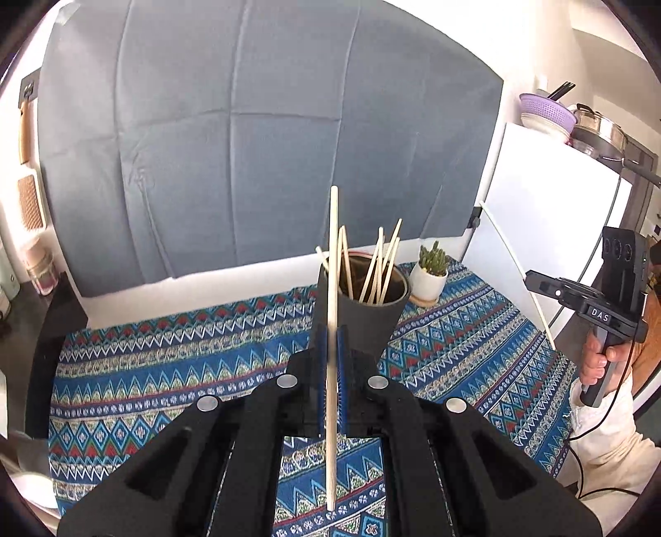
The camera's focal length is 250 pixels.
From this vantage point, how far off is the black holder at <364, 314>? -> About 10.0 in
